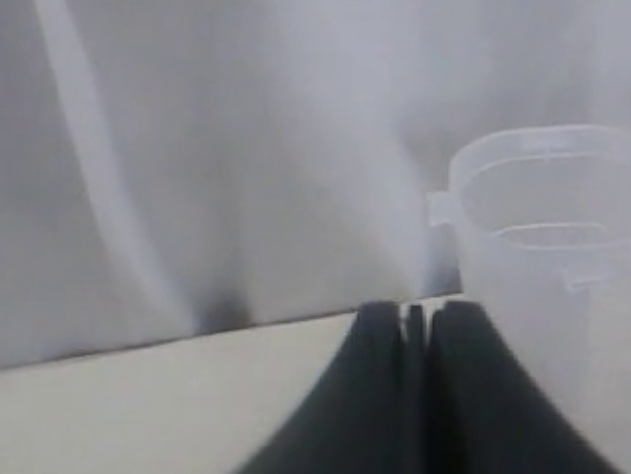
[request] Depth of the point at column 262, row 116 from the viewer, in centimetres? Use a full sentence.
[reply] Seen from the camera, the point at column 262, row 116 lies at a depth of 46.8 centimetres.
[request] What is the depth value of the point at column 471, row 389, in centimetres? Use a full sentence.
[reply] The distance between the lens and the point at column 471, row 389 is 9.2 centimetres.
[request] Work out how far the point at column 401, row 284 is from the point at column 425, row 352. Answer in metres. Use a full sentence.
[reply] From the point at column 401, row 284 to the point at column 425, row 352 it is 0.440 metres.
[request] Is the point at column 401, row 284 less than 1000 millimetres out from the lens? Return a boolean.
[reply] true
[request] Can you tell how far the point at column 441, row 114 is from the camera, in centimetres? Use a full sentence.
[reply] Along the camera's viewing axis, the point at column 441, row 114 is 48.7 centimetres out.
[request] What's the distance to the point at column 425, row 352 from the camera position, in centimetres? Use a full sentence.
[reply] From where the picture was taken, the point at column 425, row 352 is about 10.1 centimetres away.
